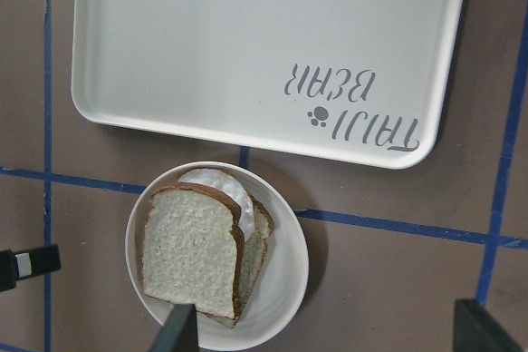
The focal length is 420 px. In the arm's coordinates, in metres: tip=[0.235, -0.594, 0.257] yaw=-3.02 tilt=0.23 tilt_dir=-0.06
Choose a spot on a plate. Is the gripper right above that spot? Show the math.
Plate: pixel (276, 297)
Going straight down, the gripper lands at: (363, 199)
Error right in the picture ≈ -0.091 m
Error up in the picture ≈ -0.105 m
Picture right, in the arm's axes = (cos(yaw), sin(yaw)) = (cos(-3.02), sin(-3.02)) = (-0.993, -0.121)
Picture up, in the arm's axes = (-sin(yaw), cos(yaw)) = (0.121, -0.993)
Move = error right × picture right + error up × picture up = -0.091 × (-0.993, -0.121) + (-0.105) × (0.121, -0.993) = (0.078, 0.115) m
Goal = tip + move = (0.235, -0.594) + (0.078, 0.115) = (0.313, -0.479) m
Distance to move = √(0.078² + 0.115²) = 0.139 m
Lined up (within 0.02 m)? 0.139 ≥ 0.02, so no
